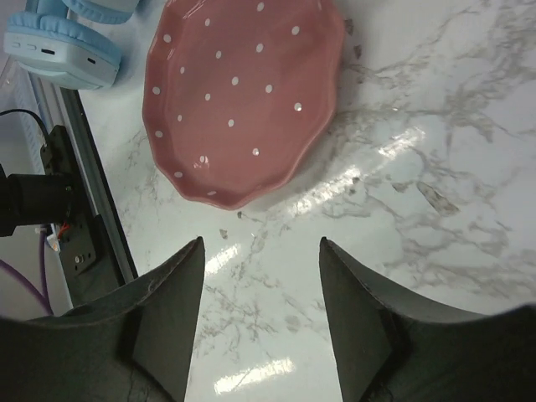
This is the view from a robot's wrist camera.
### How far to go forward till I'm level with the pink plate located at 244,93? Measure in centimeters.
14.8 cm along the approach axis.

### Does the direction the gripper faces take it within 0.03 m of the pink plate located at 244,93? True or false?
true

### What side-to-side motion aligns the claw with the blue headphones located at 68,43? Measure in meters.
About 0.176 m left, I think.

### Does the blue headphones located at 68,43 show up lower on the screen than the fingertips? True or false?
False.

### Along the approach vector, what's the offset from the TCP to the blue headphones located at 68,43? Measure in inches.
Close to 8.6 in.

